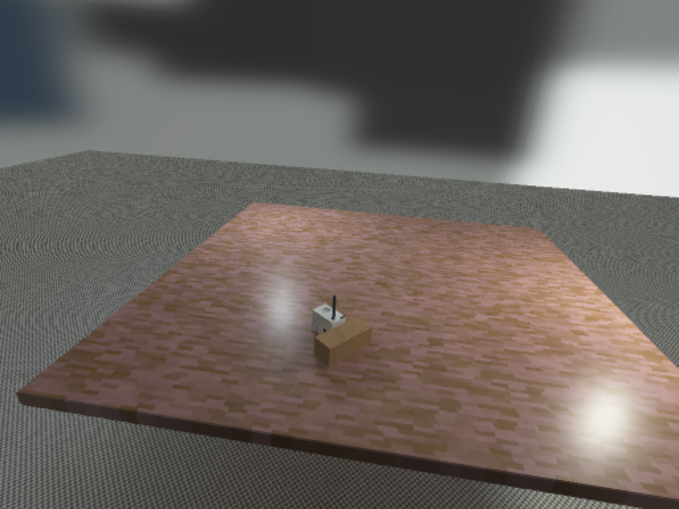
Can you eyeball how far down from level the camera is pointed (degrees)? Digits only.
25

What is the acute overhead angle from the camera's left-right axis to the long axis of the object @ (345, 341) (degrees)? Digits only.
41

